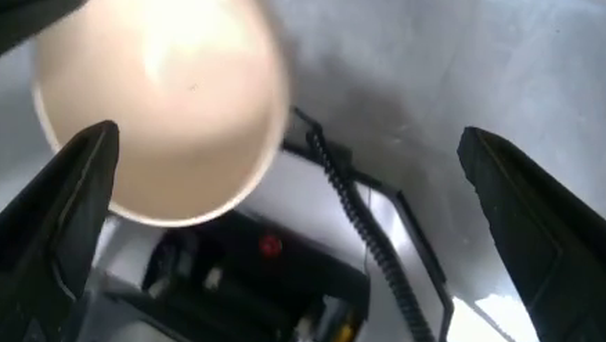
(1) Out of point <173, 241> and point <119, 323>, which is closer in?
(1) point <119, 323> (2) point <173, 241>
Solution: 1
(2) Out of point <151, 320> and point <295, 175>, which is closer in?
(1) point <151, 320> (2) point <295, 175>
Solution: 1
(3) Out of point <300, 172> and point <421, 324>, which is closer in?
(1) point <300, 172> (2) point <421, 324>
Solution: 2
(4) So how far away from us is point <565, 92> in this picture?
(1) 9.6 inches (2) 15.8 inches (3) 5.8 inches (4) 26.1 inches
Solution: 4
